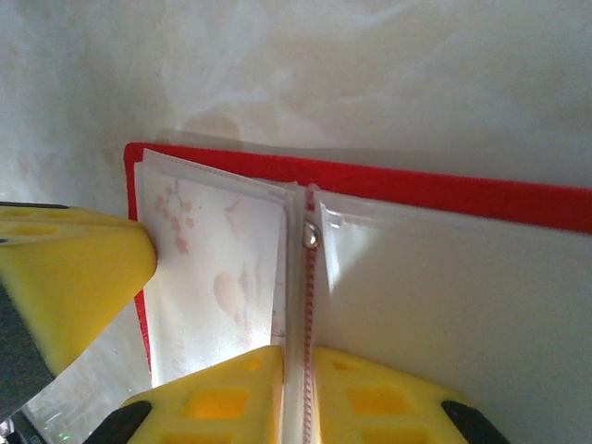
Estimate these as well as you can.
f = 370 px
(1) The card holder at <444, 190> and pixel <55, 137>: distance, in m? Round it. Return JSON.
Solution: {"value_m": 0.17}
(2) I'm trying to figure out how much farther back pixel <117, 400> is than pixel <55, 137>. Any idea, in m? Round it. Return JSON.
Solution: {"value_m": 0.04}
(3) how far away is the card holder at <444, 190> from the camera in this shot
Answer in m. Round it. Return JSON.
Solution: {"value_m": 0.06}
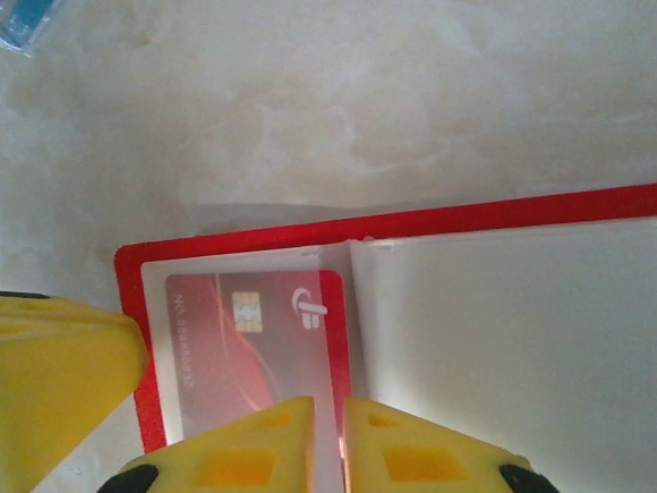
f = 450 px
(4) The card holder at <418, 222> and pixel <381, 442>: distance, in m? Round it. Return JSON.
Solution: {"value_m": 0.05}
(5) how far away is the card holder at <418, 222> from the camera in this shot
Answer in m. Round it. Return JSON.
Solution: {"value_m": 0.10}
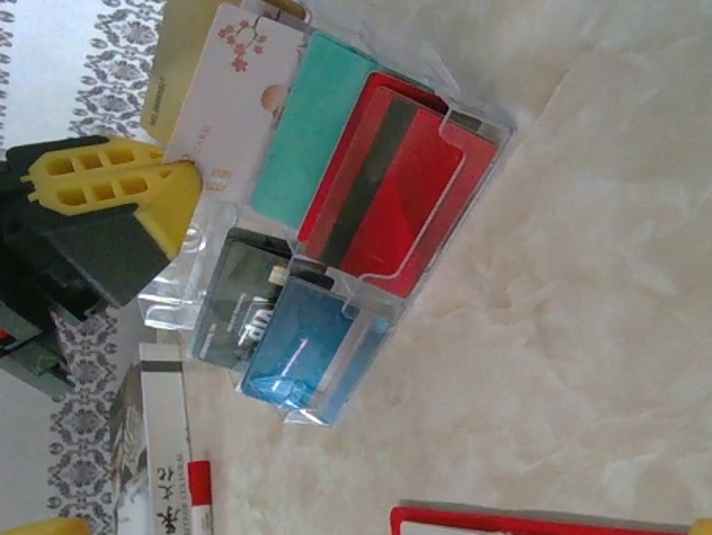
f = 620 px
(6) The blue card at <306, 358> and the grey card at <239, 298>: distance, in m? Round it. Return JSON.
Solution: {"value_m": 0.05}
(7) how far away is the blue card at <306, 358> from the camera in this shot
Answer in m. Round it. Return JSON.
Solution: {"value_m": 0.32}
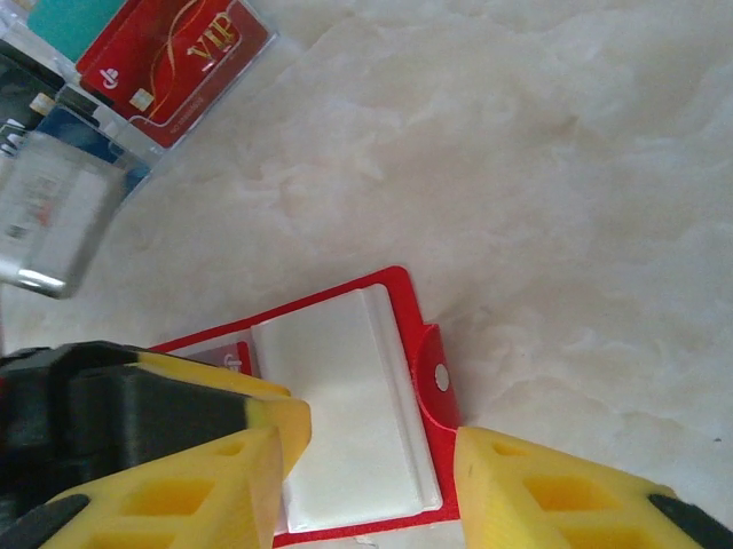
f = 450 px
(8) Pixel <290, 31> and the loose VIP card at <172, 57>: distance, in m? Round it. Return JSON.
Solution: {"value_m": 0.07}
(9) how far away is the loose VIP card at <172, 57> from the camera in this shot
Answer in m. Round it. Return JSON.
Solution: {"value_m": 0.24}
